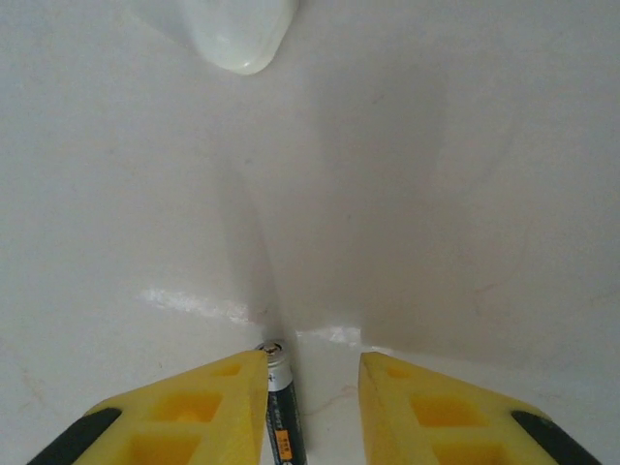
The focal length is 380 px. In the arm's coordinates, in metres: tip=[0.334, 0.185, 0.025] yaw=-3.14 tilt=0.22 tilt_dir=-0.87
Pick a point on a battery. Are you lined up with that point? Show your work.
Battery: at (287, 446)
Going straight down, the gripper lands at: (319, 344)
Gap right in the image ≈ -0.008 m
Gap up in the image ≈ -0.028 m
Image right, in the arm's axes = (cos(yaw), sin(yaw)) = (cos(-3.14), sin(-3.14)) = (-1.000, -0.002)
Image up, in the arm's axes = (-sin(yaw), cos(yaw)) = (0.002, -1.000)
Move = gap right × image right + gap up × image up = -0.008 × (-1.000, -0.002) + (-0.028) × (0.002, -1.000) = (0.008, 0.028) m
New position = tip + move = (0.334, 0.185) + (0.008, 0.028) = (0.342, 0.213) m
Distance to move = √(0.008² + 0.028²) = 0.029 m
Lined up (within 0.02 m)? 0.029 ≥ 0.02, so no
